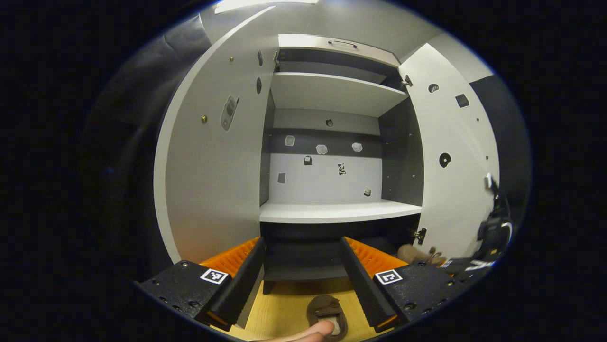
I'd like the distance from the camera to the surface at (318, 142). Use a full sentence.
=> The distance between the camera and the surface at (318, 142) comes out to 58 centimeters.
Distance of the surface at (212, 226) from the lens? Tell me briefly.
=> The surface at (212, 226) sits 12 centimeters from the camera.
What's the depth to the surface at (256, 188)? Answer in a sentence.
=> The z-distance from the camera to the surface at (256, 188) is 29 centimeters.
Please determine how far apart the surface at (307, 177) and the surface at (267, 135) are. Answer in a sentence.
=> The segment joining the surface at (307, 177) and the surface at (267, 135) has a length of 24 centimeters.
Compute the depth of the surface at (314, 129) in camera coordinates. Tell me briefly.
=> The surface at (314, 129) sits 58 centimeters from the camera.
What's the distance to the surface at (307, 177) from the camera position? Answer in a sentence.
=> The camera sees the surface at (307, 177) at a depth of 58 centimeters.
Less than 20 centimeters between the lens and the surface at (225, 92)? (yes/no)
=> yes
